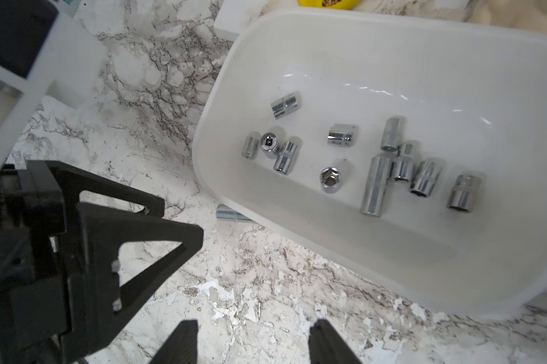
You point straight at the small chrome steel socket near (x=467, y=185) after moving 16.6 centimetres right and 1.9 centimetres up.
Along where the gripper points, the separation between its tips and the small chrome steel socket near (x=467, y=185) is 10.3 centimetres.
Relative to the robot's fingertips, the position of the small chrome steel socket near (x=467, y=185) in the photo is higher.
